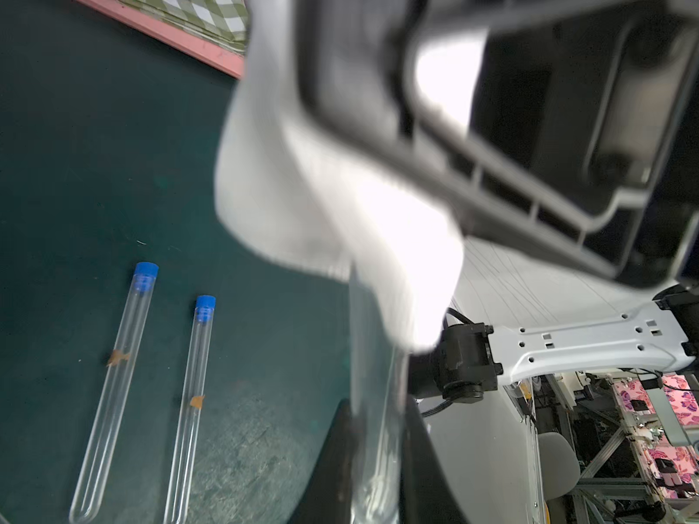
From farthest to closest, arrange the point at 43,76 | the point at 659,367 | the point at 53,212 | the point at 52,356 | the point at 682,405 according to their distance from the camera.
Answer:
the point at 682,405
the point at 659,367
the point at 43,76
the point at 53,212
the point at 52,356

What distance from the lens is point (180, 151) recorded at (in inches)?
12.86

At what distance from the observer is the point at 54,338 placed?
8.32 inches

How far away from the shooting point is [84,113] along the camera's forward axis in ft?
0.898

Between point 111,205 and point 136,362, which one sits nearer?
point 136,362

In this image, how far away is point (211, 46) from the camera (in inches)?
15.96

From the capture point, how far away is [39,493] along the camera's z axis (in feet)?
0.608

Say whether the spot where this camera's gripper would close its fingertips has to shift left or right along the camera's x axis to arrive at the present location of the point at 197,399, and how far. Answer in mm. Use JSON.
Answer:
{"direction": "left", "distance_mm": 130}

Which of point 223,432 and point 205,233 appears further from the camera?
point 205,233

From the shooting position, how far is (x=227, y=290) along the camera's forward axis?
1.010 ft

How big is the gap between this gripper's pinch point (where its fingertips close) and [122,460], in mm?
211

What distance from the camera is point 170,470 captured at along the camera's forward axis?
0.746 feet

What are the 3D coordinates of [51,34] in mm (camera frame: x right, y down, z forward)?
(-265, -191, 278)

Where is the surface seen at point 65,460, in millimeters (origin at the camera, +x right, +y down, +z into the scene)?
(-171, 113, 196)

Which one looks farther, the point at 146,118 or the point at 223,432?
the point at 146,118

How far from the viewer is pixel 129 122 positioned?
29.9 centimetres

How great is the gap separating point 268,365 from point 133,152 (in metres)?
0.231

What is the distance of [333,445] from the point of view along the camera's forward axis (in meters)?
0.076

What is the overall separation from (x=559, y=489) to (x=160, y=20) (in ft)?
4.897

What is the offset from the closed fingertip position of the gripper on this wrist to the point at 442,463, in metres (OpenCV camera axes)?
(0.135, 0.241, 0.350)

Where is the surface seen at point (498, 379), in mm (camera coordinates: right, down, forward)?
(188, 138, 359)

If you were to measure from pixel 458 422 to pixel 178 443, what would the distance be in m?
0.454

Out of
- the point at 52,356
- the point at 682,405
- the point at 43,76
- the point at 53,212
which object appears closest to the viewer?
the point at 52,356

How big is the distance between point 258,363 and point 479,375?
261 mm

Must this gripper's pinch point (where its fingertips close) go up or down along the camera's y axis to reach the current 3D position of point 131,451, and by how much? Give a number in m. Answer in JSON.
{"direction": "down", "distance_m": 0.074}

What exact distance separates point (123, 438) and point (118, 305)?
0.290ft

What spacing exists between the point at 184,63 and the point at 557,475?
140.3 cm
